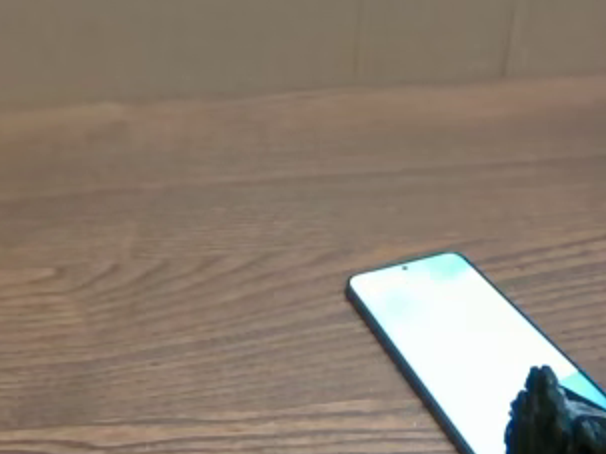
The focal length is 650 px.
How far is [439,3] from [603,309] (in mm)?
339

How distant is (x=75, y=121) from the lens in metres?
0.561

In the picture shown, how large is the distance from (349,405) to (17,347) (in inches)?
6.86

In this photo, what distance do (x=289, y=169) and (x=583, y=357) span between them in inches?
9.35

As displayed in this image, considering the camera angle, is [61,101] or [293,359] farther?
[61,101]

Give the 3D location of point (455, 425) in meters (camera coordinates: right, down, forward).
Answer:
(0.065, 0.086, 0.302)

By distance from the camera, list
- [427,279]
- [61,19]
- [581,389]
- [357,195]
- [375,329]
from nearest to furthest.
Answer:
[581,389], [375,329], [427,279], [357,195], [61,19]

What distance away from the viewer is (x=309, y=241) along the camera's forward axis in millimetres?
423

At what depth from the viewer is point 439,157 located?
0.520 m

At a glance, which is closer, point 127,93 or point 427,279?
point 427,279

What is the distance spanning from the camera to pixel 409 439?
0.994ft

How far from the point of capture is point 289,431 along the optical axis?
0.302 meters

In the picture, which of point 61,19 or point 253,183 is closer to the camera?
point 253,183

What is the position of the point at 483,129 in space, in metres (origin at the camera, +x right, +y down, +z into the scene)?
(0.148, -0.083, 0.562)

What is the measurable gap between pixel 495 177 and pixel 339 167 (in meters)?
0.112

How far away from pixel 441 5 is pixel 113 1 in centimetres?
30.0

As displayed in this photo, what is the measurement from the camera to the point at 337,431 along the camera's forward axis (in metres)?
0.304

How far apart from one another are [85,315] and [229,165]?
0.185 m

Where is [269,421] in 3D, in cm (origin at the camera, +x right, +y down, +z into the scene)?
(-1.7, 8.9, 30.6)

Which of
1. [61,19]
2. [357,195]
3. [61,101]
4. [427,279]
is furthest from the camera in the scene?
[61,101]

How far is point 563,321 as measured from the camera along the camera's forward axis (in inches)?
14.63

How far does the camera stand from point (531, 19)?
632mm

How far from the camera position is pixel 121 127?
55.5cm
